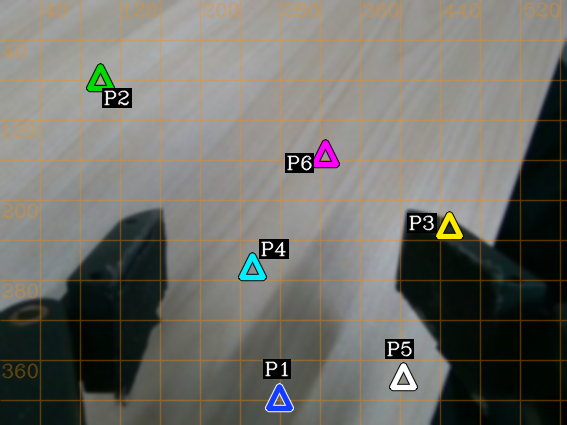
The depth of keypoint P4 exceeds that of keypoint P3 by 38 mm.
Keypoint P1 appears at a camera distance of 114 mm.
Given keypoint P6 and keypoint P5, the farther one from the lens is keypoint P6.
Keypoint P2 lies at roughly 139 mm from the camera.
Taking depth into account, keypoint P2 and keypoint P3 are 129 mm apart.
